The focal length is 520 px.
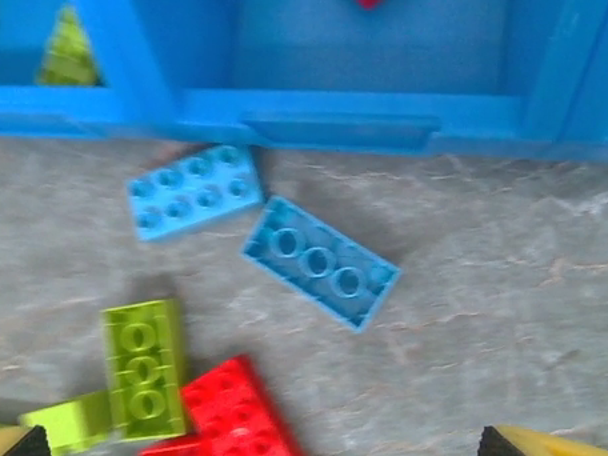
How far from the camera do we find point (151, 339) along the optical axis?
242mm

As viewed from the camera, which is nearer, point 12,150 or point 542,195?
point 542,195

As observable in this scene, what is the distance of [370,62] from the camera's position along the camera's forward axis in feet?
0.828

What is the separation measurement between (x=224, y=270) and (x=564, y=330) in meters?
0.155

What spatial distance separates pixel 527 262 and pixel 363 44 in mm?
124

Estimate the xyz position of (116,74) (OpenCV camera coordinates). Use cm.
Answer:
(-7.1, -5.8, 19.5)

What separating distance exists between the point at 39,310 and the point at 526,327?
9.74 inches

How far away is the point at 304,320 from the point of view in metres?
0.249

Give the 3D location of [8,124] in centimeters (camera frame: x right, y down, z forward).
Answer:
(-14.6, -5.1, 24.8)

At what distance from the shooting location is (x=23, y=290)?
280 mm

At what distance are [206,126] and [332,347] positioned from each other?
0.382ft

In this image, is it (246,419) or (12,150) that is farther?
(12,150)

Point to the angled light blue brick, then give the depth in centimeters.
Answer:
(320, 263), 23.3 centimeters

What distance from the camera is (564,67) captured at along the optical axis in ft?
0.531

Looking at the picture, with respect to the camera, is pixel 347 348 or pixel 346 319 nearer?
pixel 346 319

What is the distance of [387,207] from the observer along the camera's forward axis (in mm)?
247

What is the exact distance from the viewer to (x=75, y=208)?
27.8cm

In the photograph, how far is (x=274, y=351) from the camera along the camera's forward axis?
9.85 inches
